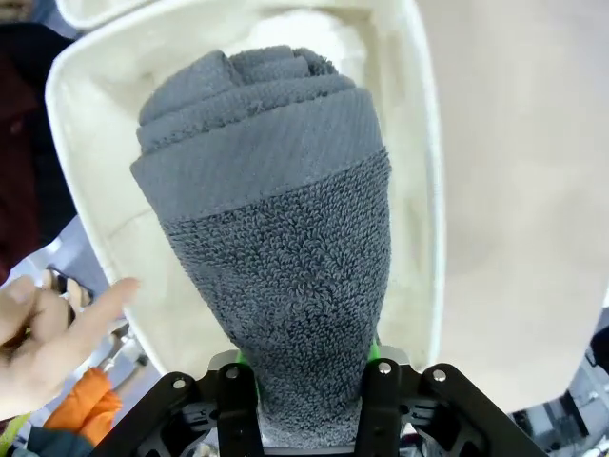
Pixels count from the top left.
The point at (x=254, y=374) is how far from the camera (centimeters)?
around 10.6 centimeters
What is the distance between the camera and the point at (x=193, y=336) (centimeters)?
around 29.0 centimeters
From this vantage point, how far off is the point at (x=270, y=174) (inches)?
around 3.2 inches
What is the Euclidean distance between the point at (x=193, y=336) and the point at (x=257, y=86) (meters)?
around 0.262 meters
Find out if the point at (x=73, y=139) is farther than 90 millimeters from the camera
yes
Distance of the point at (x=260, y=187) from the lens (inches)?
around 3.3 inches
